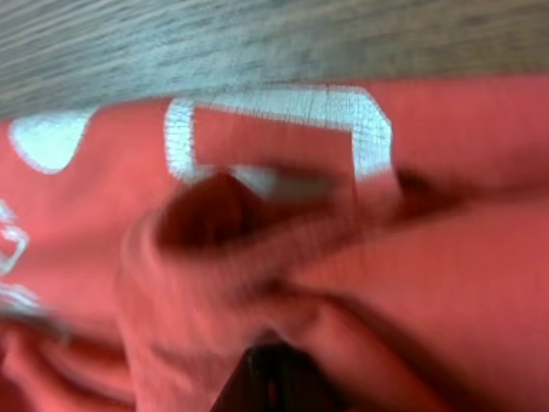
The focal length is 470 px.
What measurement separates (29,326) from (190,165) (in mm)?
92

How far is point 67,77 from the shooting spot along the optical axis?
5.21 inches

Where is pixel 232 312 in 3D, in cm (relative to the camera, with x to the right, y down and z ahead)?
(-0.9, 2.2, 9.5)

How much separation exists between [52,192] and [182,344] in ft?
0.201

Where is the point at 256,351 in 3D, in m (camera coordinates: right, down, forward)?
(-0.003, 0.027, 0.088)

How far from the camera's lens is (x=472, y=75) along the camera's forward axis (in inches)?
3.28

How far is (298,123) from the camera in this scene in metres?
0.094

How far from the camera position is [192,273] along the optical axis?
0.097 m

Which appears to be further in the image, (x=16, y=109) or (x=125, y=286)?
(x=16, y=109)

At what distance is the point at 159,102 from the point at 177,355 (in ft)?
0.191

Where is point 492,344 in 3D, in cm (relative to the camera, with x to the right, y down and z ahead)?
(3.8, 2.4, 8.0)

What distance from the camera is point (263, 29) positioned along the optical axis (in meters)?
0.100

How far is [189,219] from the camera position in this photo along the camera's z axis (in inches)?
3.94

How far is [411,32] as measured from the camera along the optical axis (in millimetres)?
86

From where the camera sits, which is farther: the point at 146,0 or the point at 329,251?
the point at 146,0

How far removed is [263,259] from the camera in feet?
0.308

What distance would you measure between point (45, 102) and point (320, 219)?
0.320 ft

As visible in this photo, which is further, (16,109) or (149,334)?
(16,109)

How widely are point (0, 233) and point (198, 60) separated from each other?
0.091 metres

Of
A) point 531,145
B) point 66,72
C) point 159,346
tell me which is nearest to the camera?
point 531,145

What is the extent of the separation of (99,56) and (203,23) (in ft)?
0.117

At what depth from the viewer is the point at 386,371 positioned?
0.281 feet

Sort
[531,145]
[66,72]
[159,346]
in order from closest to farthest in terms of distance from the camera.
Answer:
[531,145] < [159,346] < [66,72]
